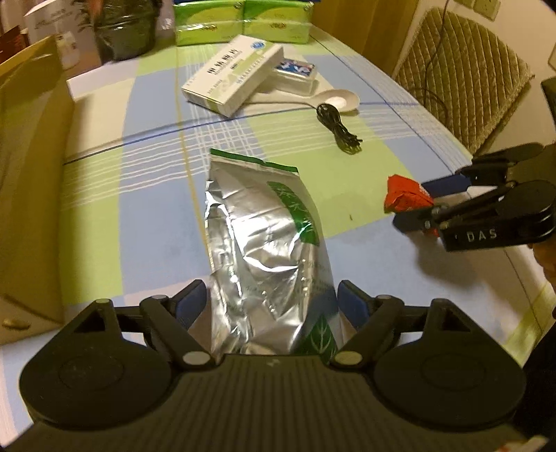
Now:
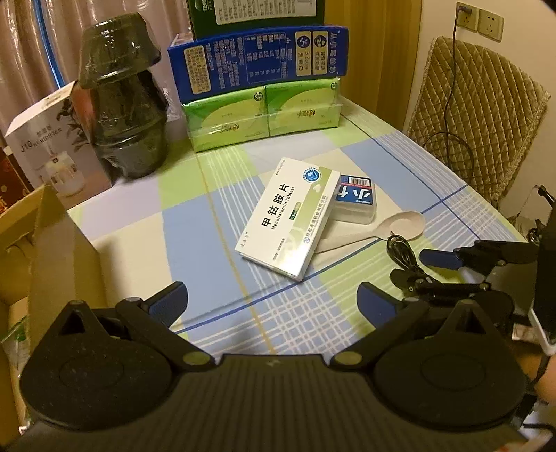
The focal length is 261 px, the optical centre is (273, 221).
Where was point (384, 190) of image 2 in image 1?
[327, 80]
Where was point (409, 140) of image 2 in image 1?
[371, 65]
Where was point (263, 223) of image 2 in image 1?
[208, 71]
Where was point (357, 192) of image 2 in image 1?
[297, 68]
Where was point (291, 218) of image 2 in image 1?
[231, 68]
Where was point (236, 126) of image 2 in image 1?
[214, 27]
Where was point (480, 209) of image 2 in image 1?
[428, 122]
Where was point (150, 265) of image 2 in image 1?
[113, 106]
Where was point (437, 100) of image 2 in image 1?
[422, 60]
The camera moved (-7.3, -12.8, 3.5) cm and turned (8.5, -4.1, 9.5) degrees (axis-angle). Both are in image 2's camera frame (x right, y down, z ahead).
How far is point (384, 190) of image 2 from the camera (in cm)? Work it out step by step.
In image 1: (327, 80)
Lens distortion: too large to triangulate
Depth by eye ≈ 33.8 cm
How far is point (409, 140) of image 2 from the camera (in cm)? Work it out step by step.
In image 1: (371, 65)
Lens distortion: too large to triangulate
Depth by eye ≈ 42.0 cm
